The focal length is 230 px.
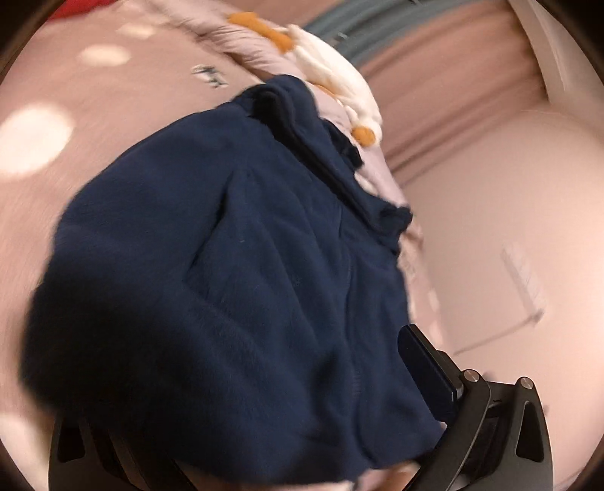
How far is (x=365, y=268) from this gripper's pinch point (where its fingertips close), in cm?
17.5

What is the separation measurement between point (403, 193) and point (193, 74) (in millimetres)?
1583

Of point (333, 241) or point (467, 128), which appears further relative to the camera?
point (467, 128)

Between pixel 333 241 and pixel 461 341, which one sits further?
pixel 461 341

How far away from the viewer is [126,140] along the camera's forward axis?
0.387 ft

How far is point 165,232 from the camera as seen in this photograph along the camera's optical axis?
4.40 inches

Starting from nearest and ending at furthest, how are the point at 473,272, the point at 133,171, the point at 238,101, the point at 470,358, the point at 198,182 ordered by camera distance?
the point at 133,171, the point at 198,182, the point at 238,101, the point at 470,358, the point at 473,272

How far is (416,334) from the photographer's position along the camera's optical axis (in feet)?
0.308

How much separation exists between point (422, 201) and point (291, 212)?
1.452m

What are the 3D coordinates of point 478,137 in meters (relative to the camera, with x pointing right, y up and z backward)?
(1.311, 0.900, -1.159)

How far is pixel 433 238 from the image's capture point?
1183mm

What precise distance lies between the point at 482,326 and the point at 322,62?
3.968 feet

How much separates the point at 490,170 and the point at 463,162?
22.9cm

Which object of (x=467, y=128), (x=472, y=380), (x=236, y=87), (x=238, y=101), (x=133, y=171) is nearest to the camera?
(x=472, y=380)

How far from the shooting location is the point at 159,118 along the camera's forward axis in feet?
0.507

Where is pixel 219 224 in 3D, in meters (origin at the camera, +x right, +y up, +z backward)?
(-0.052, 0.023, -0.144)

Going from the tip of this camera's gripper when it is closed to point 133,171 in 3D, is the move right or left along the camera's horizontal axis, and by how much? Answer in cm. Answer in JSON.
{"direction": "left", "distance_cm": 9.7}

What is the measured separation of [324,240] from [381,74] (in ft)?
4.449

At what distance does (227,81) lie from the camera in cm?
31.1

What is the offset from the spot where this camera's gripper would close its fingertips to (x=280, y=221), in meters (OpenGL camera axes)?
(-0.017, 0.068, -0.068)

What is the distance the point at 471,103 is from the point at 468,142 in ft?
1.011

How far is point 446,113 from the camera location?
3.567 ft

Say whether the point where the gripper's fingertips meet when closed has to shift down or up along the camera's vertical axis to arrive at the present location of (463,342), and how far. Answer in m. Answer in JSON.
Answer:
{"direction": "down", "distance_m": 0.335}

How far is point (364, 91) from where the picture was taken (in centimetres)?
66.4

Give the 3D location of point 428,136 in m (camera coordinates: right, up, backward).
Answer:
(0.870, 0.831, -1.246)

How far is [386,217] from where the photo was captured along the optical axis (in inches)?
15.98

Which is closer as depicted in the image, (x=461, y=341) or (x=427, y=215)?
(x=461, y=341)
